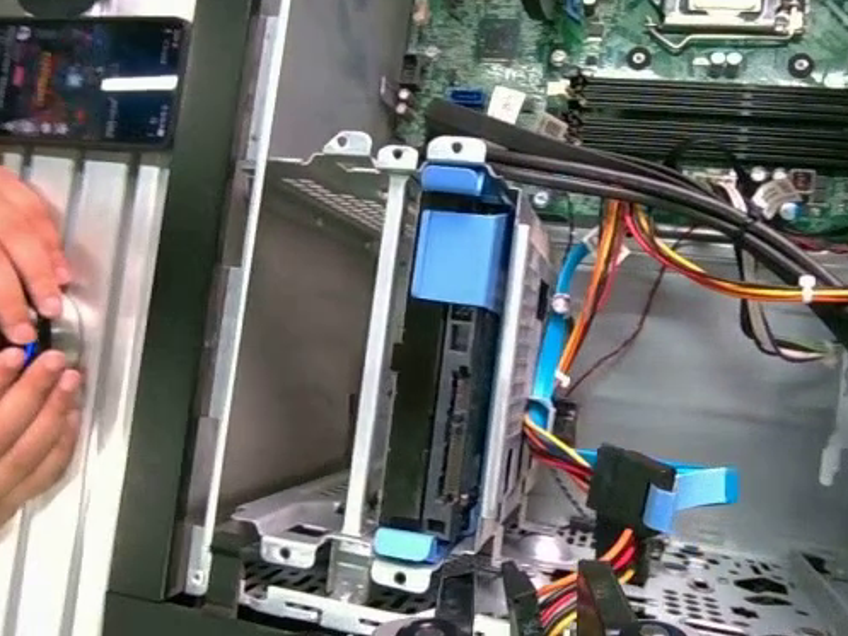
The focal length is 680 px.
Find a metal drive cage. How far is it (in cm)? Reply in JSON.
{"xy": [377, 416], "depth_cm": 20.2}
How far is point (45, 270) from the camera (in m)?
0.393
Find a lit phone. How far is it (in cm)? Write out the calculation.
Position in the image: (70, 77)
Edges: (73, 19), (73, 145)
Apparent size = 145 - 19 = 126 px
True size: about 8.0 cm
Distance = focal length * true size / apparent size = 680 * 8.0 / 126 = 43.2 cm
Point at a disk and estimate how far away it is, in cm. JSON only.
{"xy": [453, 398], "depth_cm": 19.9}
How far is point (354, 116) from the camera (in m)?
0.316
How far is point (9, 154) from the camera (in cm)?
43.1
